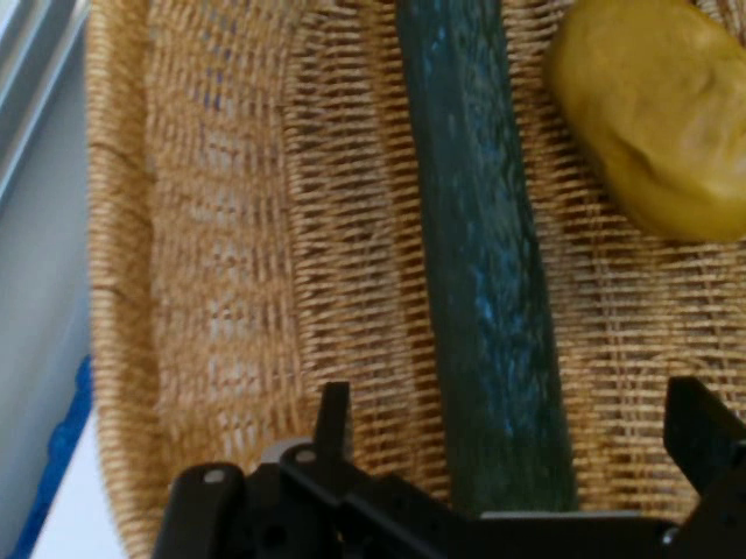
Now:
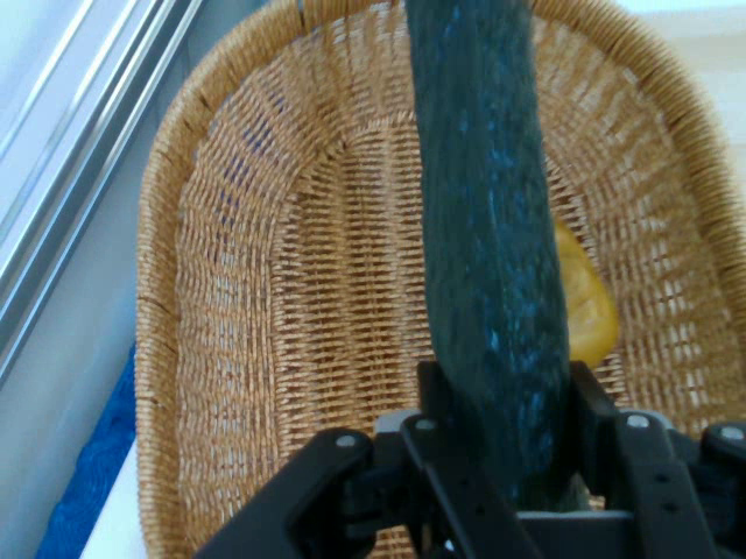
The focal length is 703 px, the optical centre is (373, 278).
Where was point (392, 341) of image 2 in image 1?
hidden
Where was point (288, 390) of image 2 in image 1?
[311, 280]
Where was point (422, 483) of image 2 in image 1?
on the gripper
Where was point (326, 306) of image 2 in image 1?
[360, 166]
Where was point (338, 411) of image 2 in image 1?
[379, 306]
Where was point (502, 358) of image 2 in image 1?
moved
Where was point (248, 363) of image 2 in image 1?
[257, 246]
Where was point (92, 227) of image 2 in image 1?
[66, 92]
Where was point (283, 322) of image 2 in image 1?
[302, 188]
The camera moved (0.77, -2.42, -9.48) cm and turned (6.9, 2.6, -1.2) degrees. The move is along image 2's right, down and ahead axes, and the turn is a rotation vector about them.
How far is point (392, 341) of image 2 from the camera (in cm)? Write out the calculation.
Match in image 1: hidden, so can't triangulate
Depth by eye ≈ 35.8 cm
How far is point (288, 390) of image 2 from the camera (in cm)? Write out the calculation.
Match in image 1: (311, 280)
Lens distortion: small
Corrected for the turn = (311, 280) rotated by (-6.9, -2.6, 1.2) degrees = (277, 364)
Shift in y = 364 − 390 = -26 px
Pixels from centre = 364 − 278 = 86 px
Depth = (focal length × move down − pixels from centre × move ahead) ÷ shift = (703 × (-2.42) − 86 × (-9.48)) ÷ (-26) = (-1701.26 − (-815.28)) ÷ (-26) = -885.98 ÷ (-26) = 34.1 cm
